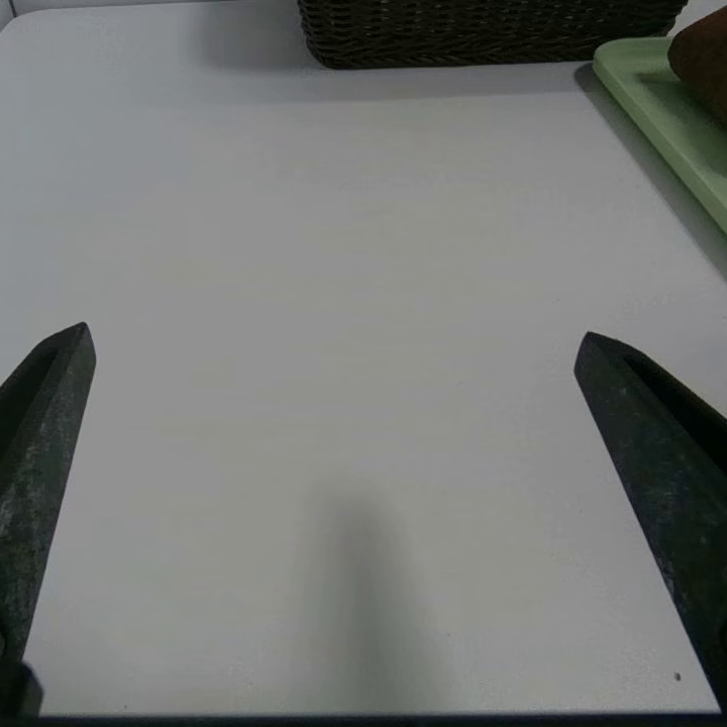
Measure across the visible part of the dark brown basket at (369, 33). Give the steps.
Physical size ≈ 22.6 cm
Edges: (306, 34), (659, 34)
Size in the image = 659 − 306 = 353 px
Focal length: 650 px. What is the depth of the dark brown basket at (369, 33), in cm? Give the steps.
Distance from the camera = focal length × physical size ÷ size in the image = 650 × 22.6 ÷ 353 = 41.6 cm
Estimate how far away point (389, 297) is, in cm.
27.2
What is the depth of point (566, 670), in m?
0.168
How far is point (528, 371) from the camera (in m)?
0.240
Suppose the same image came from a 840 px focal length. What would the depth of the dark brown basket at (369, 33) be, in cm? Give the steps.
Distance from the camera = focal length × physical size ÷ size in the image = 840 × 22.6 ÷ 353 = 53.8 cm
